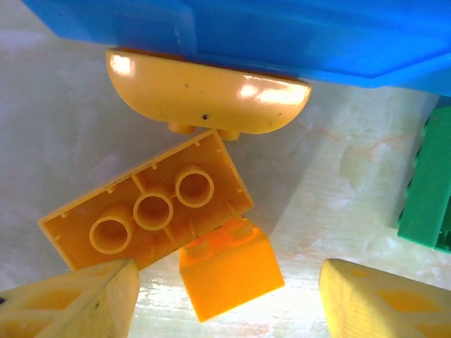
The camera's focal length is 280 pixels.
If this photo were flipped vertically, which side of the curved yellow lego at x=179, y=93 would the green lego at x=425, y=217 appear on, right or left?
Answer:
right
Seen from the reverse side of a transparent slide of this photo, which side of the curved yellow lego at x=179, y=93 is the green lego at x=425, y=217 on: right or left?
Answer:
left
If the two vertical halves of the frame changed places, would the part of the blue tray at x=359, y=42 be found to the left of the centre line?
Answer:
yes
